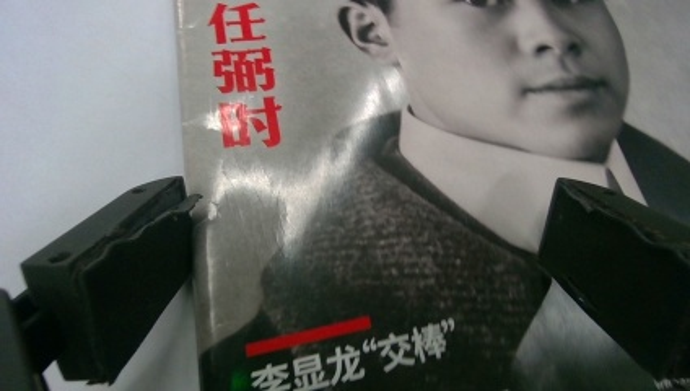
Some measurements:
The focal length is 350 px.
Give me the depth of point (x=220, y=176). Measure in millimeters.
93 millimeters
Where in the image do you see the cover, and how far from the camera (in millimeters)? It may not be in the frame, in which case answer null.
(x=366, y=163), 98 millimeters
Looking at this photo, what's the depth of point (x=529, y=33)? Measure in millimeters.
118 millimeters
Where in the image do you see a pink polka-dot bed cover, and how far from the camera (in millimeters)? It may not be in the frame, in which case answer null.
null
